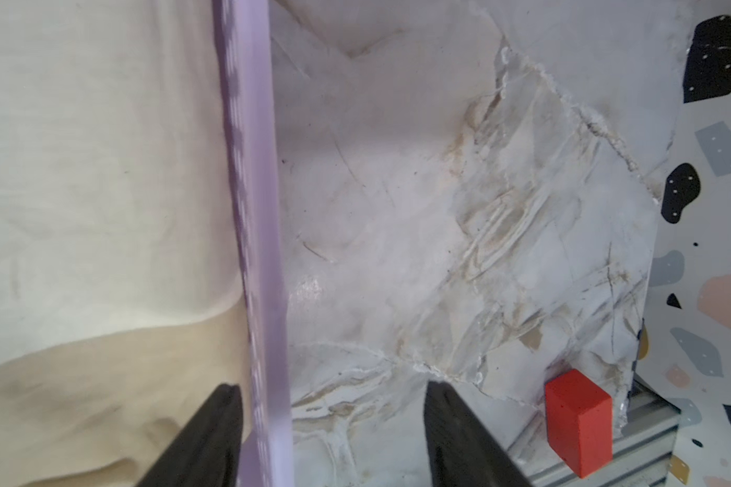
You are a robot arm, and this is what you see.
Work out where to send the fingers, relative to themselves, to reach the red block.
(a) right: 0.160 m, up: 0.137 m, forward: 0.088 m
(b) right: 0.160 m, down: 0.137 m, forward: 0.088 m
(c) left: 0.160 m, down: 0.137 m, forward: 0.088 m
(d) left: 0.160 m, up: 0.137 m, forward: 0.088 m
b
